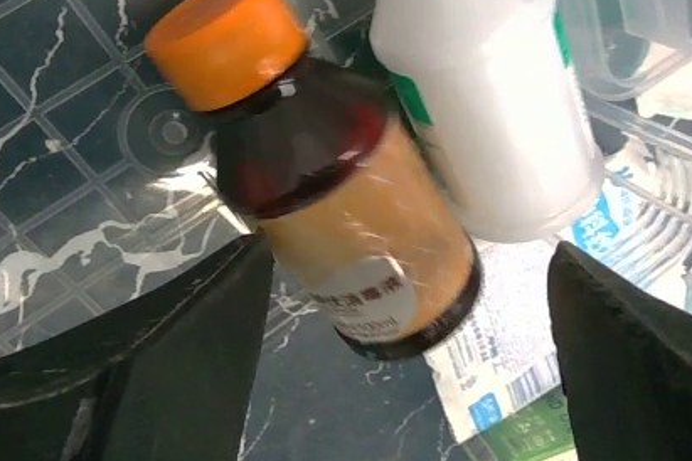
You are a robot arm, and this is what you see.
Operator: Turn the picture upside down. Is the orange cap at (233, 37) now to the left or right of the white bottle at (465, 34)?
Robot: right
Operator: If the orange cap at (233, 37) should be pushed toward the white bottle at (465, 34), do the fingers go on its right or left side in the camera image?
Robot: left
